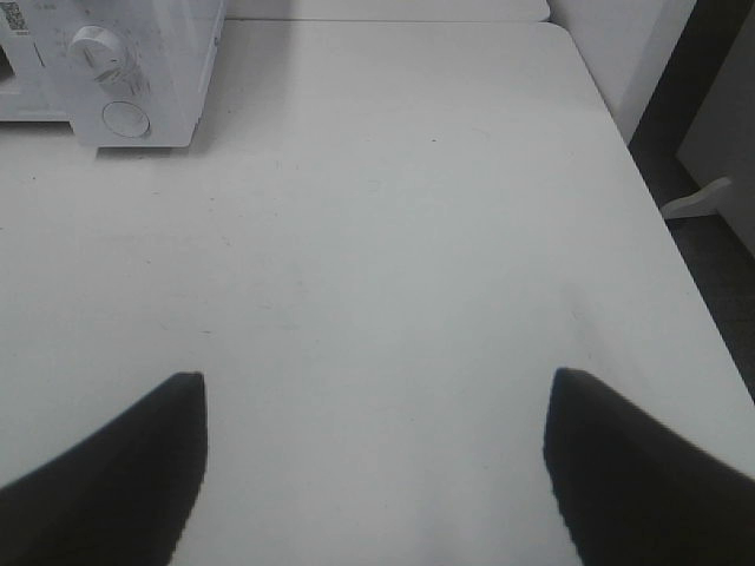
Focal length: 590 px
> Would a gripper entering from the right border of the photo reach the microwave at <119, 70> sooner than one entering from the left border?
No.
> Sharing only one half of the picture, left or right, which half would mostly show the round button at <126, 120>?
Left.
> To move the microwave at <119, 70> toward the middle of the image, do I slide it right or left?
Right.
